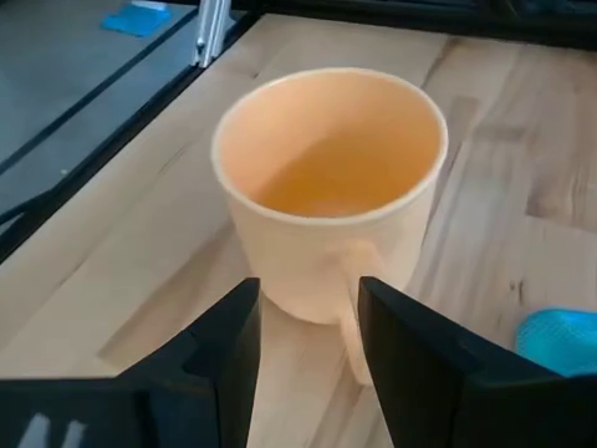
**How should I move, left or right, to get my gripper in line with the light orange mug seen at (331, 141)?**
right

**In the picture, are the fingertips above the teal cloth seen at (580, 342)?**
yes

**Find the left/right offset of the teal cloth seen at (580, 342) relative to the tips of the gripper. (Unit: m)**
right 0.111 m

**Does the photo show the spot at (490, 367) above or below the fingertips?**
below

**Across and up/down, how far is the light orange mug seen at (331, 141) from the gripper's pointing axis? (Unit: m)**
right 0.015 m, up 0.026 m

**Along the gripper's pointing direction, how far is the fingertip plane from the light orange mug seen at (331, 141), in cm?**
~9.3 cm

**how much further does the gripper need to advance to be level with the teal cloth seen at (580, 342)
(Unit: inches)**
~1.4 in

